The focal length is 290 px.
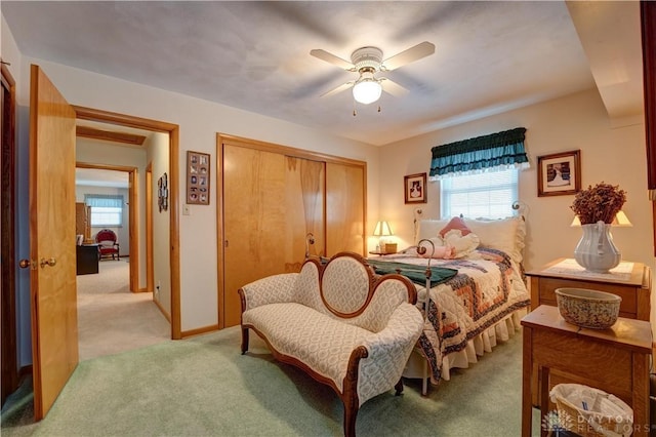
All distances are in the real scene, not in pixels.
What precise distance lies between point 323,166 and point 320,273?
2143 millimetres

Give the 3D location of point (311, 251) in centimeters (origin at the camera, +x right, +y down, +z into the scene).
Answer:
(-24, 48, 413)

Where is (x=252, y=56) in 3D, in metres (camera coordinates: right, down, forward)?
(-0.59, -1.27, 2.27)

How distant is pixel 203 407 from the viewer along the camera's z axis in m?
1.81

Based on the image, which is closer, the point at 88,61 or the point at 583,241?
the point at 583,241

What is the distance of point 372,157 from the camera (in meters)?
4.92

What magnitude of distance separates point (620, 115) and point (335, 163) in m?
3.12

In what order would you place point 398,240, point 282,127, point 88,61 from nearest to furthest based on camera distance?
1. point 88,61
2. point 282,127
3. point 398,240

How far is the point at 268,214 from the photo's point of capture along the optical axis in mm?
3621

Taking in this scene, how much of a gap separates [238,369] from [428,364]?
4.71 ft

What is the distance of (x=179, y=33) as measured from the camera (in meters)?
1.99

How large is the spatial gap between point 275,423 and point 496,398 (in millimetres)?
1417

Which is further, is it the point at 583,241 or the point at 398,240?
the point at 398,240

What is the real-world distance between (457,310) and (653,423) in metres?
1.07

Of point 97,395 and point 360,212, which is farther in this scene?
point 360,212

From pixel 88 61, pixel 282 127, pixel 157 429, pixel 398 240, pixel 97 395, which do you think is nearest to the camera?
pixel 157 429

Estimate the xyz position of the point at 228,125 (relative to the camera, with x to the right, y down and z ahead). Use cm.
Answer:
(-114, -106, 329)

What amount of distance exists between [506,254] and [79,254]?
846 cm

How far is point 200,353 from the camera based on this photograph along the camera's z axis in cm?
257

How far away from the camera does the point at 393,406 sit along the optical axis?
180 cm

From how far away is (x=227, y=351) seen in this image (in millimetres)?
2600

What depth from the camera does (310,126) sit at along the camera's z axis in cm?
400

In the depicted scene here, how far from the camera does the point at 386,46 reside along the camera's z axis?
2.14m
